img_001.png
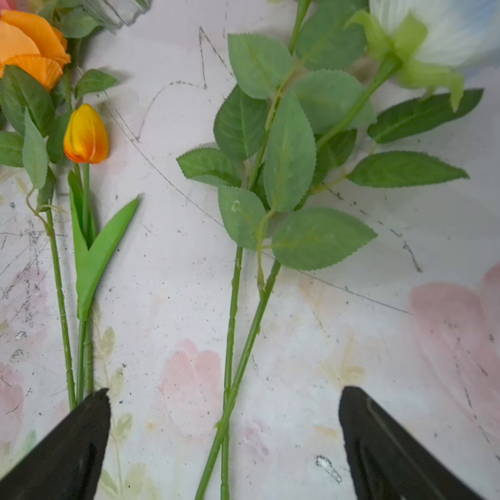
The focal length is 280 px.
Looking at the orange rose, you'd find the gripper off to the right in this shot.
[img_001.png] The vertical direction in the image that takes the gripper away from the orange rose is down.
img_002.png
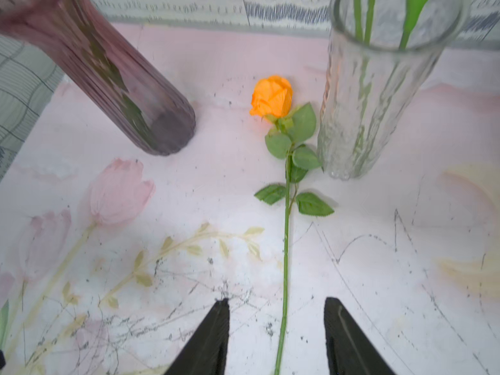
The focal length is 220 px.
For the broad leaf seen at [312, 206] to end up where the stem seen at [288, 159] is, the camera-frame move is 2.8 cm left, 6.0 cm up and 3.3 cm forward.
